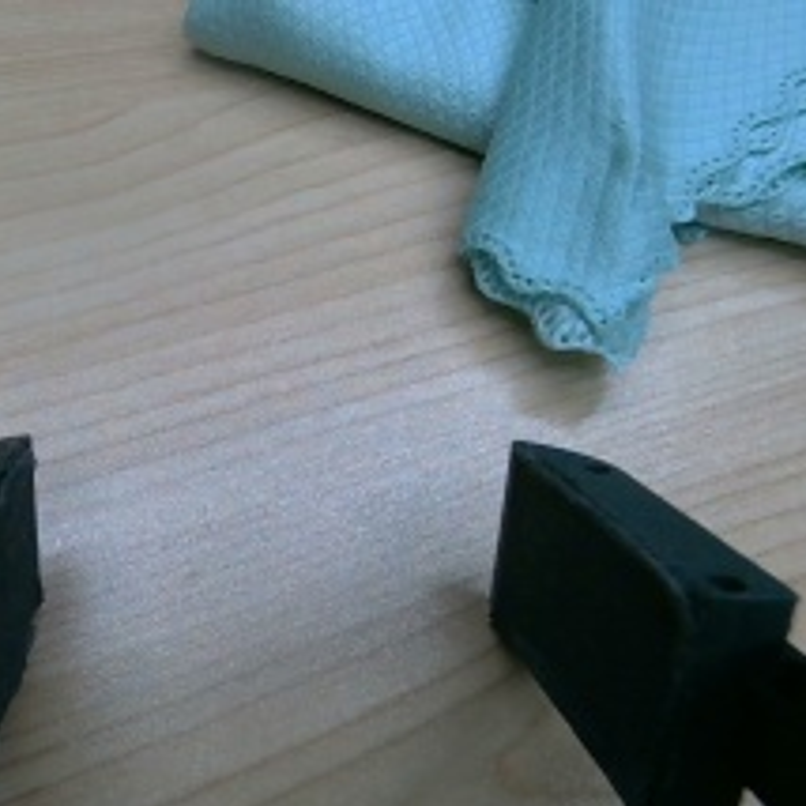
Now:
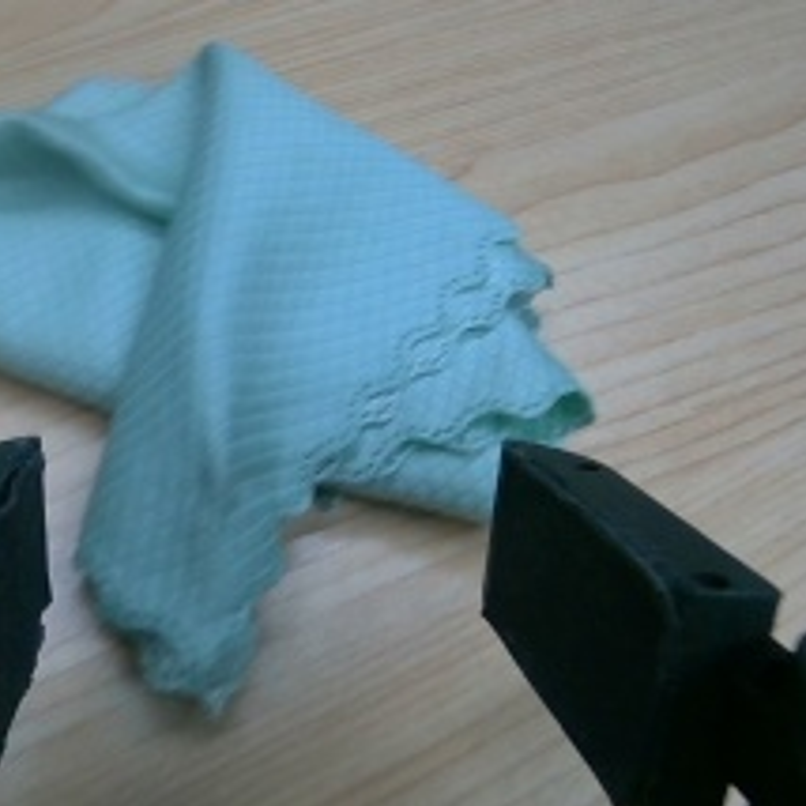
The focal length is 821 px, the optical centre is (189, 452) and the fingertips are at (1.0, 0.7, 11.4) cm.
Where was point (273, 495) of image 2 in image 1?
[663, 197]
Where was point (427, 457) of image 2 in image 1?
out of view
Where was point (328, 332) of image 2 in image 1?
[710, 67]
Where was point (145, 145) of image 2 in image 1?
out of view
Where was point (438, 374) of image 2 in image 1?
out of view
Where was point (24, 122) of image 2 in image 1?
out of view
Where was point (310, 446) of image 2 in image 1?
[696, 163]
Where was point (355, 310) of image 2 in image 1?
[737, 50]
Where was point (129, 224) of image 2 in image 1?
out of view
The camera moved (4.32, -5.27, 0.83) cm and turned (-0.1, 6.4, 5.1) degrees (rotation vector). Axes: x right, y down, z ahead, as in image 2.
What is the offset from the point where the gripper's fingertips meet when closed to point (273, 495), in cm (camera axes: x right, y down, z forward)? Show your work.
In image 1: (663, 197)
Lens distortion: small
With the camera's turn undone = (663, 197) rotated by (0.1, -6.4, -5.1) degrees = (525, 174)
Parallax in y = 174 - 495 = -321 px
Pixels from centre = 174 - 452 = -278 px
Depth = (focal length * move down - pixels from centre * move ahead) / parallax = (821 * (-5.27) - (-278) * 0.83) / (-321) = (-4326.67 - (-230.74)) / (-321) = -4095.93 / (-321) = 12.8 cm
Right of the camera = (x - centre x) * depth / focal length = (273 - 189) * 12.8 / 821 = 1.3 cm
Down from the camera = (y - centre y) * depth / focal length = (495 - 452) * 12.8 / 821 = 0.7 cm
Offset = (right, down, depth) - fingertips = (1.3, 0.7, 12.8) - (1.0, 0.7, 11.4) = (0.3, 0.0, 1.4) cm
Between the fingers? maybe
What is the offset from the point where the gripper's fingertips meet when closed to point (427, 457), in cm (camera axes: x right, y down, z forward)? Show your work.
In image 1: out of view, so can't triangulate
Depth ≈ 13.2 cm
Right of the camera = (x - centre x) * depth / focal length = (427 - 189) * 13.2 / 821 = 3.8 cm
Down from the camera = (y - centre y) * depth / focal length = (457 - 452) * 13.2 / 821 = 0.1 cm
Offset = (right, down, depth) - fingertips = (3.8, 0.1, 13.2) - (1.0, 0.7, 11.4) = (2.8, -0.6, 1.8) cm
Between the fingers? no
